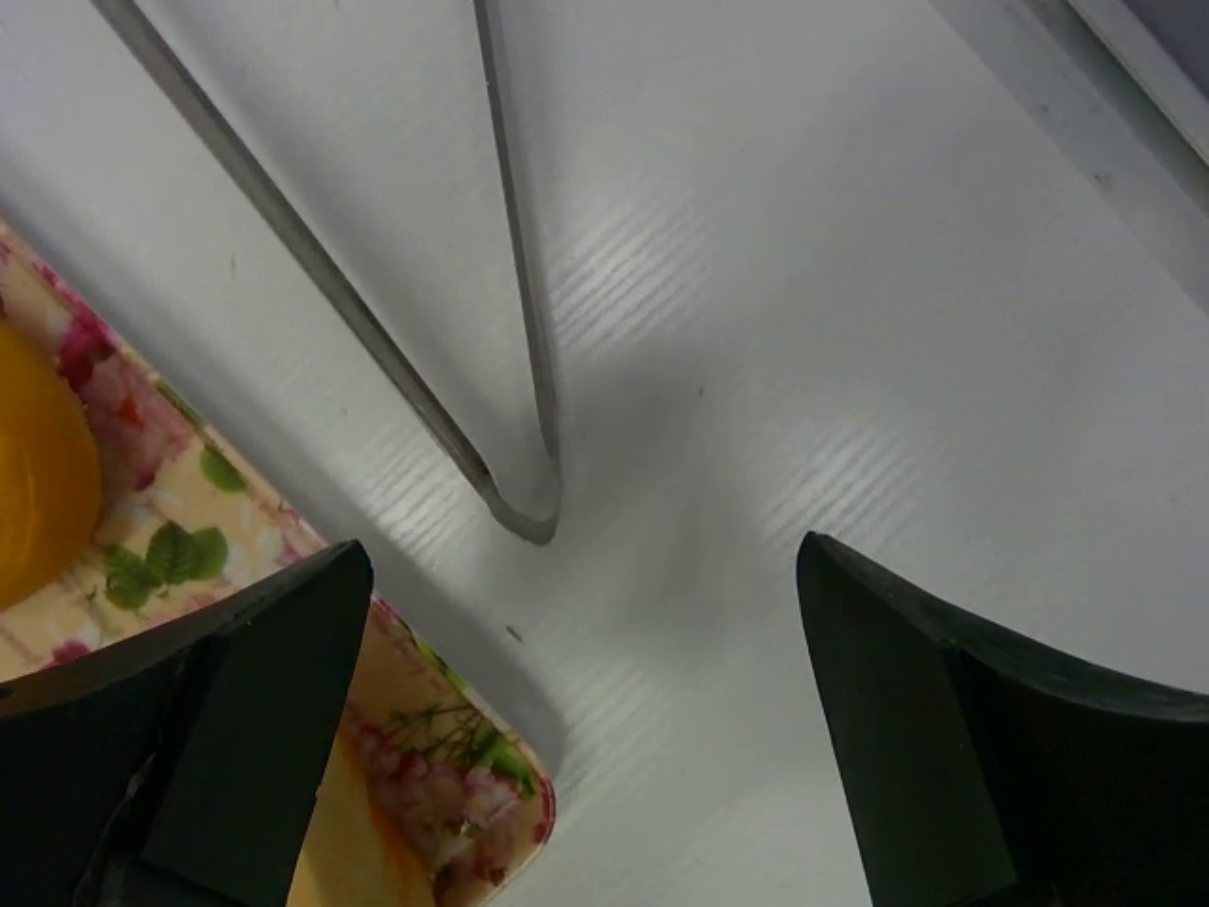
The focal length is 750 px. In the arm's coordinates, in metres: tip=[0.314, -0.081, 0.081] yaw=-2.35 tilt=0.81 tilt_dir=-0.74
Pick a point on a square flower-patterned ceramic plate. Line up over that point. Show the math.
Square flower-patterned ceramic plate: at (463, 788)
Going straight down, the gripper lands at: (598, 517)
Gap right in the image ≈ -0.039 m
Gap up in the image ≈ -0.078 m
Image right, in the arm's axes = (cos(yaw), sin(yaw)) = (cos(-2.35), sin(-2.35)) = (-0.703, -0.711)
Image up, in the arm's axes = (-sin(yaw), cos(yaw)) = (0.711, -0.703)
Move = gap right × image right + gap up × image up = -0.039 × (-0.703, -0.711) + (-0.078) × (0.711, -0.703) = (-0.028, 0.083) m
Goal = tip + move = (0.314, -0.081) + (-0.028, 0.083) = (0.286, 0.002) m
Distance to move = √((-0.028)² + 0.083²) = 0.088 m
Lined up before moving (within 0.02 m)? 0.088 ≥ 0.02, so no
